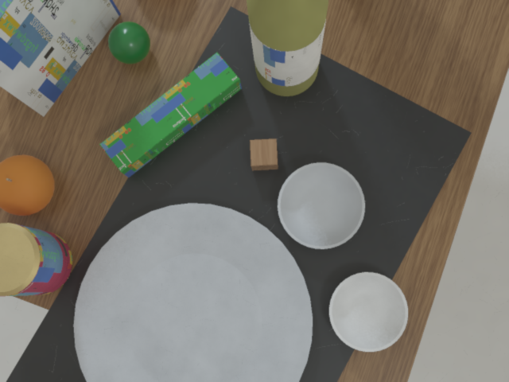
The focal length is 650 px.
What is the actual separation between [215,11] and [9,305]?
3.476ft

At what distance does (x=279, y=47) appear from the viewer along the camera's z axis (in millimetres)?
621

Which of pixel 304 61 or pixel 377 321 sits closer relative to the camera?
pixel 304 61

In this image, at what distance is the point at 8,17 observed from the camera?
611 millimetres

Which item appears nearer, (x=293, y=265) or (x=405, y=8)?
(x=293, y=265)

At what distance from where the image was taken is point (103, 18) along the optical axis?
30.41 inches

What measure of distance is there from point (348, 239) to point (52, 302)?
0.35 metres

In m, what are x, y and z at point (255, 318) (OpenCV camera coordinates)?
(0.001, 0.145, 0.737)

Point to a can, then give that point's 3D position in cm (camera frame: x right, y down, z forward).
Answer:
[32, 261], at (-22.3, 7.1, 65.1)

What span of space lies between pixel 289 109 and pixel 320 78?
0.175 feet

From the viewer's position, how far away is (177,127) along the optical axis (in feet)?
2.43

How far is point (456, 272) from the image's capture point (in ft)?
5.00

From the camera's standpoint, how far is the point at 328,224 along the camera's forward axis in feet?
2.46

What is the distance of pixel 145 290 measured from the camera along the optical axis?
748 mm

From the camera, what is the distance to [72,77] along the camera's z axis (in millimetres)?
793

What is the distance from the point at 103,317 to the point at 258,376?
0.617ft

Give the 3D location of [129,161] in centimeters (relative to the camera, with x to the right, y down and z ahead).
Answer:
(-14.2, -3.4, 73.6)

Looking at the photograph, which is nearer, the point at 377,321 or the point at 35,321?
the point at 377,321

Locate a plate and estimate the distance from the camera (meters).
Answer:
(193, 302), 0.743 meters
